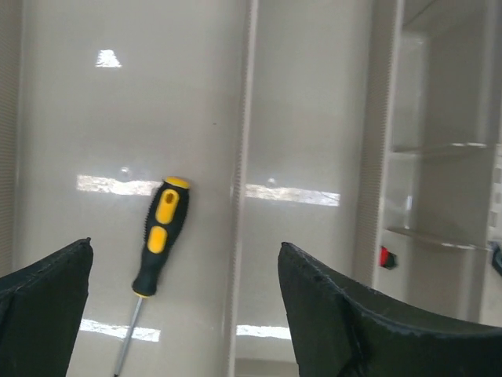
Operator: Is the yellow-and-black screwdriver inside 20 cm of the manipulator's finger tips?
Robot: yes
